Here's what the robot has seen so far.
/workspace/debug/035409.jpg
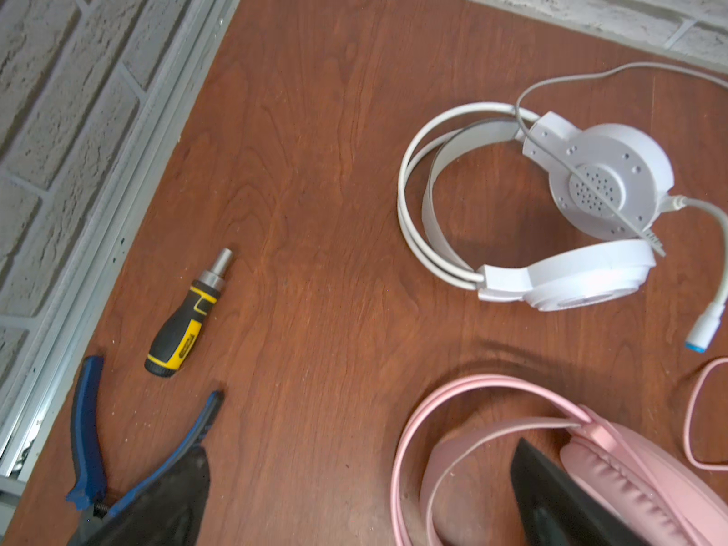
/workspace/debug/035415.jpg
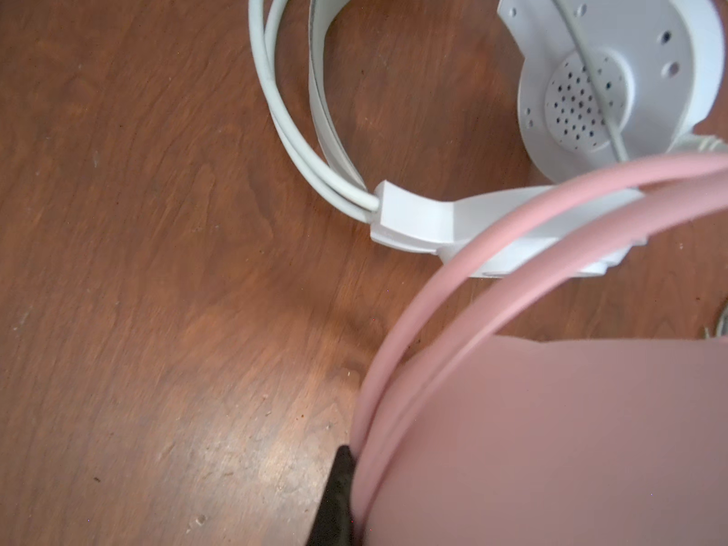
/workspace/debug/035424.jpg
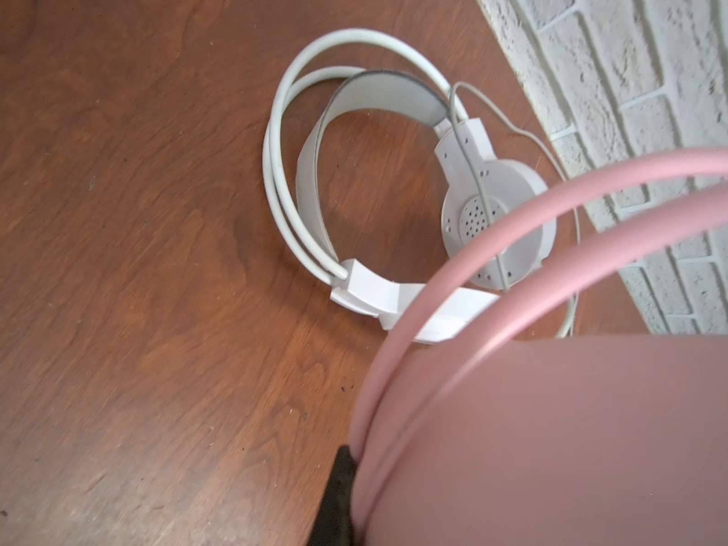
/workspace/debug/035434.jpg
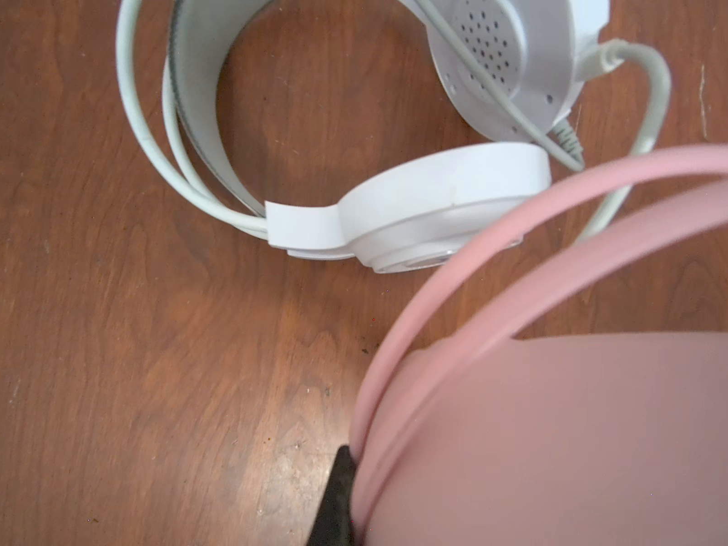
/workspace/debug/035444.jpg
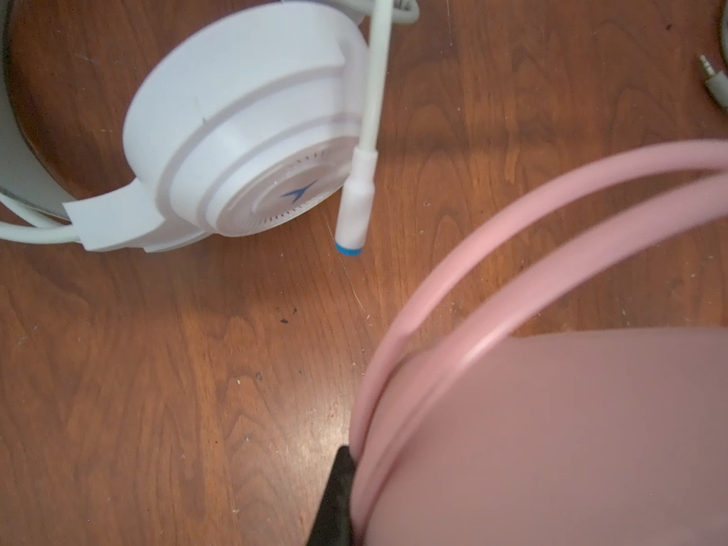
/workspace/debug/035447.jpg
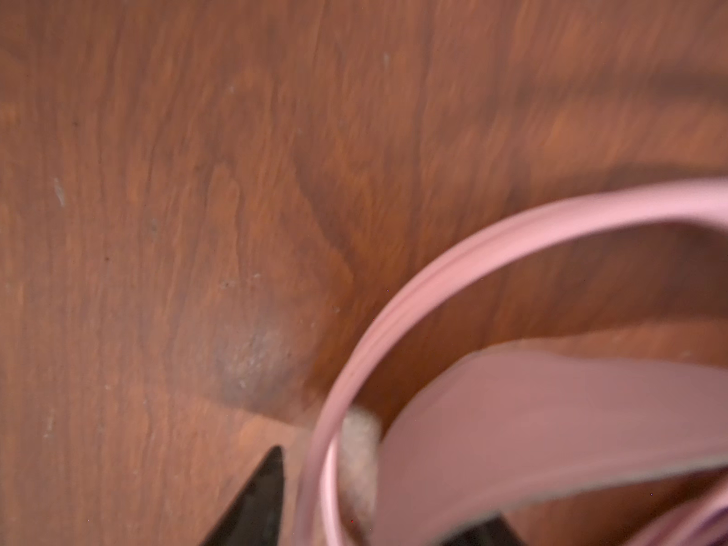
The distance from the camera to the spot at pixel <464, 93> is 3.3 inches.
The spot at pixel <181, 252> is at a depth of 3.7 inches.
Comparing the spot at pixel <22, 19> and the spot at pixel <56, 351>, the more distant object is the spot at pixel <56, 351>.
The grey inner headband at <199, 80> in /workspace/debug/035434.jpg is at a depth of 6.6 inches.
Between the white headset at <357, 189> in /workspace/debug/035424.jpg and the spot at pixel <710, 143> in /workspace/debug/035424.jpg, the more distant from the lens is the spot at pixel <710, 143> in /workspace/debug/035424.jpg.
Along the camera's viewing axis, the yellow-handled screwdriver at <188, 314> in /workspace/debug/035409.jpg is 10.5 inches out.
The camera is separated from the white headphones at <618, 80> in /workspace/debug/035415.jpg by 6.2 inches.
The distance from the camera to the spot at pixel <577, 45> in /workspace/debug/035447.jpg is 3.2 inches.
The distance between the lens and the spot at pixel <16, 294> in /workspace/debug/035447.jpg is 3.9 inches.
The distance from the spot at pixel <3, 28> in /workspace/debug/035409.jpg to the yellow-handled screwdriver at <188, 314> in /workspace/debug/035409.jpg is 9.6 inches.
